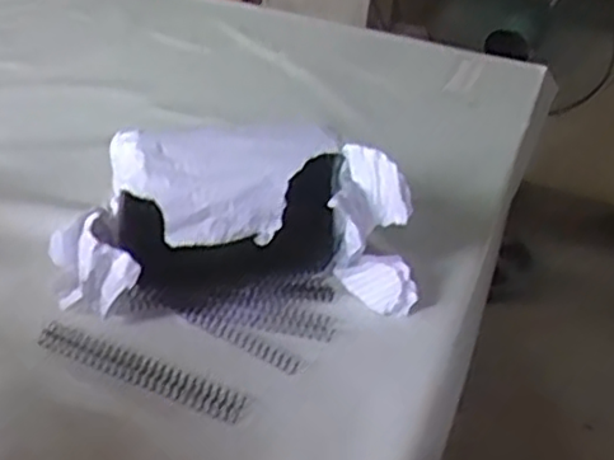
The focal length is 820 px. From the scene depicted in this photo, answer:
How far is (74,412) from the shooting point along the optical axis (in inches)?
20.96

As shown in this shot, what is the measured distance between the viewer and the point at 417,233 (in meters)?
0.69

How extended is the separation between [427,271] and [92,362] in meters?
0.28

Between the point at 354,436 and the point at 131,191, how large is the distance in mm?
237

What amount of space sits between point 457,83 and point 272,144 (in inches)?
19.37

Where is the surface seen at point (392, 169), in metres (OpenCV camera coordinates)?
(0.064, -0.045, 0.616)

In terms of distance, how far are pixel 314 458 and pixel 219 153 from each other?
234 mm

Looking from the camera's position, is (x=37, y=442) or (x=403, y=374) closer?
(x=37, y=442)

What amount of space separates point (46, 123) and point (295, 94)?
0.29 m

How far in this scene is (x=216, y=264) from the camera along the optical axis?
64.4 centimetres

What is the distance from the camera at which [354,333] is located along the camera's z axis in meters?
0.63

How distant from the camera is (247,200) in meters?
0.60

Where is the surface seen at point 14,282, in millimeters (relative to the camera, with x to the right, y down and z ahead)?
(-228, 41, 628)

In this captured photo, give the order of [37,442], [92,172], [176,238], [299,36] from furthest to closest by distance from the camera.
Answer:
1. [299,36]
2. [92,172]
3. [176,238]
4. [37,442]

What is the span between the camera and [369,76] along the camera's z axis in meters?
1.09

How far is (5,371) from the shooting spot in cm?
55.3

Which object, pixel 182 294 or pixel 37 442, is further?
pixel 182 294

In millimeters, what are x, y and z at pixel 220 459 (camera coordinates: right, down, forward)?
(-55, 146, 516)

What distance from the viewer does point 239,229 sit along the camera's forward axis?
0.60 meters

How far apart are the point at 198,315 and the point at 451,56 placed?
1.931ft

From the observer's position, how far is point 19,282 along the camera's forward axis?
62.7 centimetres

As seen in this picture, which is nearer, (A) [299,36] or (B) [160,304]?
(B) [160,304]

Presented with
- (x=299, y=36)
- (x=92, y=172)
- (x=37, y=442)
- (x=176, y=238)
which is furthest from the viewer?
(x=299, y=36)
